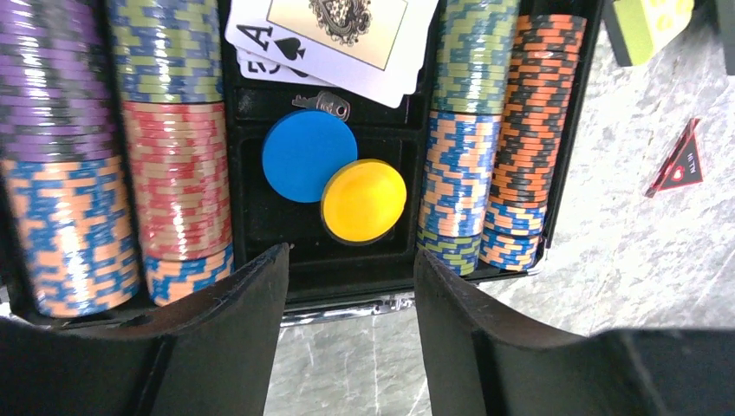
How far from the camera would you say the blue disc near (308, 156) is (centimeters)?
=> 19.2 centimeters
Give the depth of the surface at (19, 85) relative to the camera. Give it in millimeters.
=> 128 millimeters
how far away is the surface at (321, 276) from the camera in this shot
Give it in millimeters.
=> 208 millimeters
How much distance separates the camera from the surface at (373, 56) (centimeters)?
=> 18.2 centimeters
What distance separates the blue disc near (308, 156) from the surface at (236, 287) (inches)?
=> 4.1 inches
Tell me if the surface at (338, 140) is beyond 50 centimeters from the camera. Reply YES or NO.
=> NO
